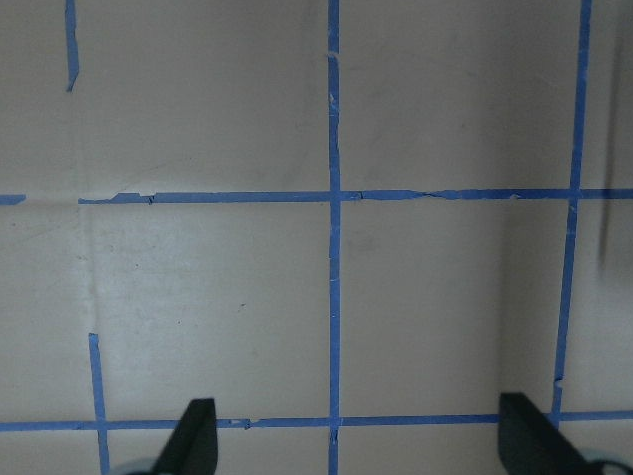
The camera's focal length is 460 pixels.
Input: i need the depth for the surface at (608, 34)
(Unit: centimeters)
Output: 43.0 cm
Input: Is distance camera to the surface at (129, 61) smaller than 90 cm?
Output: Yes
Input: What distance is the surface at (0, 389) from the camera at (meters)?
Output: 0.486 m
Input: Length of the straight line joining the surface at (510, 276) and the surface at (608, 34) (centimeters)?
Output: 24.9 cm
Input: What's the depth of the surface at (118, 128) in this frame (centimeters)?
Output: 44.3 cm
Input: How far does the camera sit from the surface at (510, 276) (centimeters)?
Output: 46.9 cm
